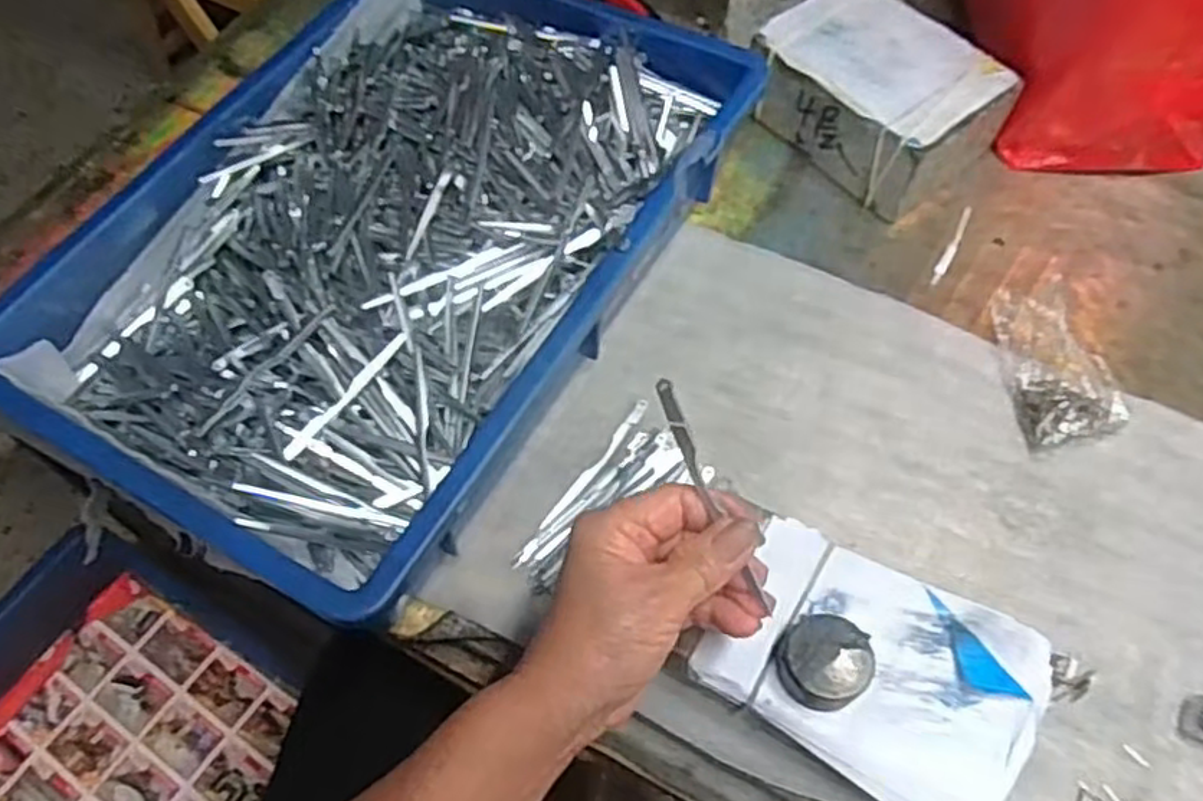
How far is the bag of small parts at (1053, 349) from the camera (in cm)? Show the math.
Opposite edges: (1020, 270), (1078, 442)
Real span ≈ 10.5 cm
Apparent span = sqrt((1078 - 1020)^2 + (442 - 270)^2) = 182 px
Focal length ≈ 870 px
Depth = focal length * real span / apparent span = 870 * 10.5 / 182 = 50.2 cm
